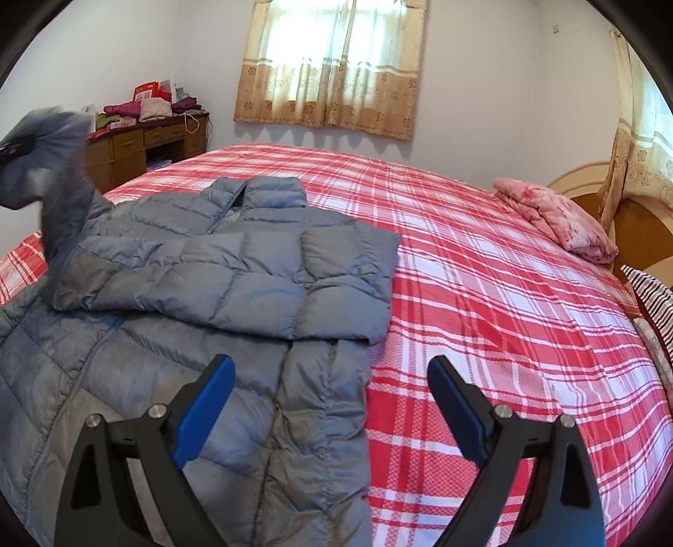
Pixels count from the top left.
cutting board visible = No
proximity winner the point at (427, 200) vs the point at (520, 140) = point at (427, 200)
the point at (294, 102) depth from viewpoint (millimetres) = 1749
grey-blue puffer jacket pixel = (236, 274)
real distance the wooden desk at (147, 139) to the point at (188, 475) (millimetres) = 2074
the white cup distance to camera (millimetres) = No white cup in this image
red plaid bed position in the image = (483, 294)
